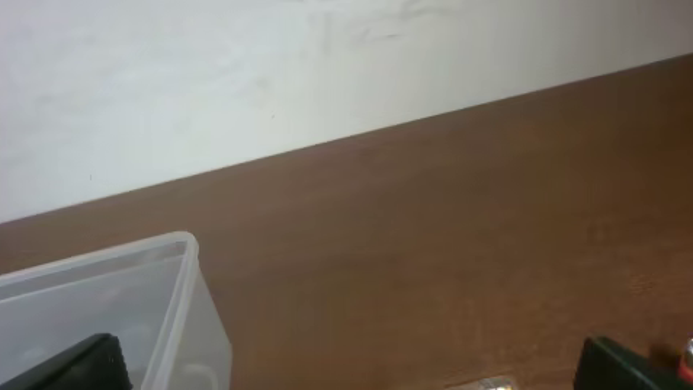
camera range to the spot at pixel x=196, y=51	22 in
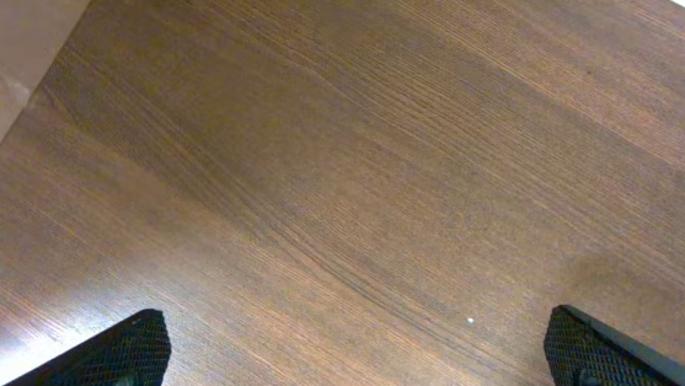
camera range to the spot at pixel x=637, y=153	15 in
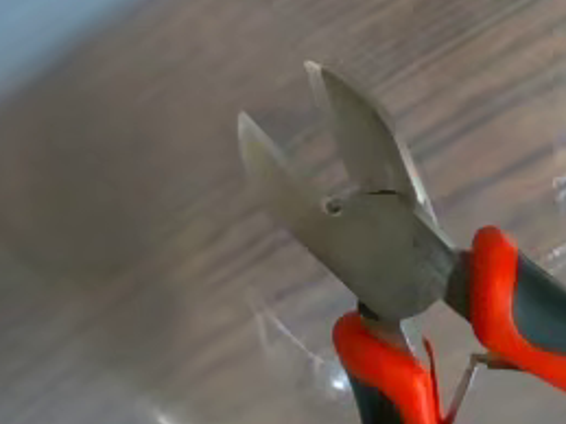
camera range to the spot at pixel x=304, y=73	5 in
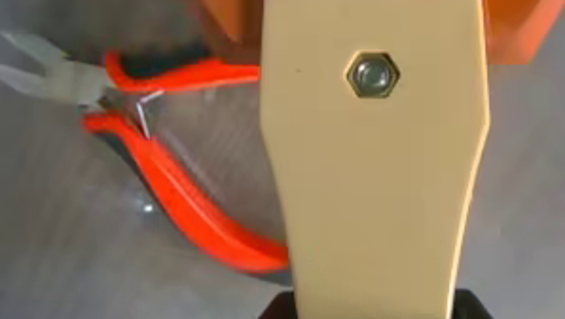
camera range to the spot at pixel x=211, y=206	8 in
